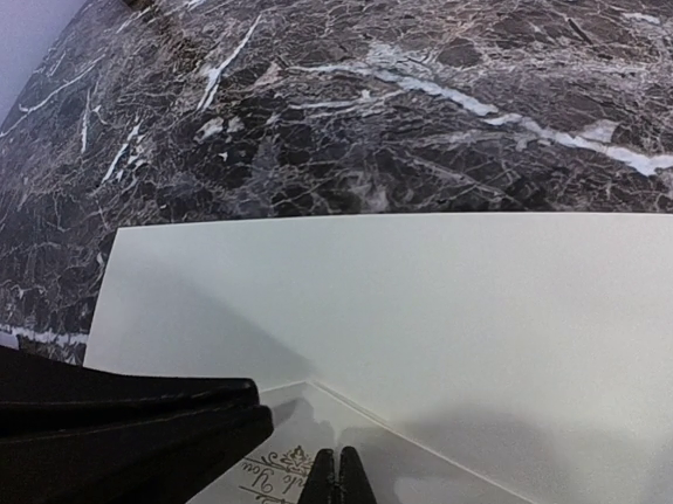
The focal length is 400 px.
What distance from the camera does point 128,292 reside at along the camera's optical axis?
0.506ft

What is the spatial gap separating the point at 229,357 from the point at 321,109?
0.315 ft

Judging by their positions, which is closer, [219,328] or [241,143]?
[219,328]

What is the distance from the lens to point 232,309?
0.128 metres

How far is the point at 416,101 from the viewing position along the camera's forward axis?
0.132 meters

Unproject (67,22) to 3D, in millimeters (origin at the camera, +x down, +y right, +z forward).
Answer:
(-388, -451, 493)

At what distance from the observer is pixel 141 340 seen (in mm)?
141

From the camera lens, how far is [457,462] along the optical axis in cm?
8.5

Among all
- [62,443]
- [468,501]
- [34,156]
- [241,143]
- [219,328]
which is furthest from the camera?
[34,156]

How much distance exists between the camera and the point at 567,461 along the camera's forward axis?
0.074 metres

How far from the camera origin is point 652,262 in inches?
3.23

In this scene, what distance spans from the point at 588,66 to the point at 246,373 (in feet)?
0.505

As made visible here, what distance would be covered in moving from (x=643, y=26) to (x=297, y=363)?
0.176 meters

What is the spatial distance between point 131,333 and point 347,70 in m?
0.137

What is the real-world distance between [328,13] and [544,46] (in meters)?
0.104

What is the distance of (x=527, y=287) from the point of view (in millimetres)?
94

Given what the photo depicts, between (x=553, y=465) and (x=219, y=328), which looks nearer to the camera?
(x=553, y=465)

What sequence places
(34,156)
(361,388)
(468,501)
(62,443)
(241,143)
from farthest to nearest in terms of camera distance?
(34,156) → (241,143) → (361,388) → (468,501) → (62,443)

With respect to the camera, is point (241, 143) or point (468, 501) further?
point (241, 143)

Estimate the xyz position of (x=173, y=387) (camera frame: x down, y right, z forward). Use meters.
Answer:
(0.031, -0.038, 0.084)

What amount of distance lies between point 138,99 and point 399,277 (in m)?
0.203

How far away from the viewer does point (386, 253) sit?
114mm

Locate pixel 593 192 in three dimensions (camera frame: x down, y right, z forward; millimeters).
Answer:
(-17, 73, 97)
